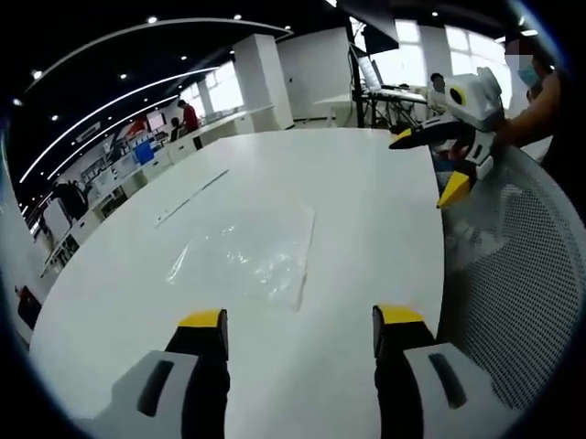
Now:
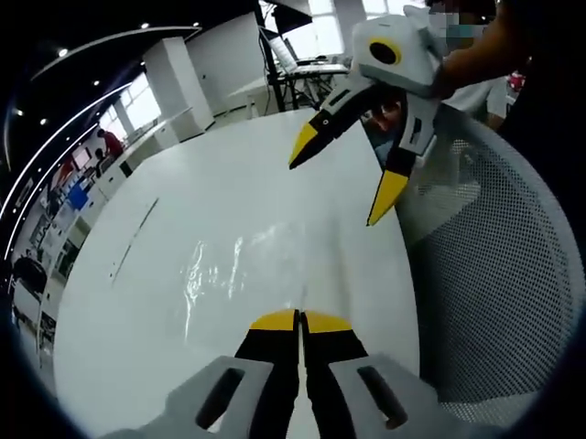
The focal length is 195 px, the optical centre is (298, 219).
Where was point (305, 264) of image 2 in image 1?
[349, 253]
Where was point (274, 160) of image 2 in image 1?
[345, 165]
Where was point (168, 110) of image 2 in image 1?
[250, 102]
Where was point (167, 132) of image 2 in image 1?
[245, 121]
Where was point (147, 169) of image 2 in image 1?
[222, 146]
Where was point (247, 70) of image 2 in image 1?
[333, 83]
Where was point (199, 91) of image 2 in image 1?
[284, 92]
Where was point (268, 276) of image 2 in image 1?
[312, 254]
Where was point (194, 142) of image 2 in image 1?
[270, 134]
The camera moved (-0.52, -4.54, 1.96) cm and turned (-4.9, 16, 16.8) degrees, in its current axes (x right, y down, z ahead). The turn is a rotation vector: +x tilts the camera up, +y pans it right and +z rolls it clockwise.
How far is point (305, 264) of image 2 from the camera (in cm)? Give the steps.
Same point in image 1: (349, 253)
Lens distortion: small
Corrected for the turn = (349, 253) rotated by (4.9, -16, -16.8) degrees = (299, 228)
Shift in y = 228 - 264 = -36 px
Pixels from centre = 228 - 219 = 9 px
Depth = (focal length · move down - pixels from centre · move ahead) / shift = (195 · (-4.54) - 9 · 1.96) / (-36) = (-885.3 - 17.64) / (-36) = -902.94 / (-36) = 25.1 cm
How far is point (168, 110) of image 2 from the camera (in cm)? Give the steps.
Same point in image 1: (250, 102)
Lens distortion: too large to triangulate
Depth by eye ≈ 309.9 cm
